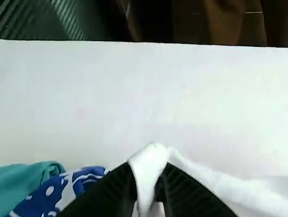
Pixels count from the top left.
the point at (36, 129) vs the crumpled blue-and-teal printed garment at (22, 206) nearer = crumpled blue-and-teal printed garment at (22, 206)
depth order the point at (89, 197) vs the point at (148, 96) - farther = point at (148, 96)
3D distance between the crumpled blue-and-teal printed garment at (22, 206) and the point at (36, 129) (cm) = 14.7
the point at (49, 142) distance to camera (cm) = 44.2
the point at (183, 152) camera depth (cm) = 40.3
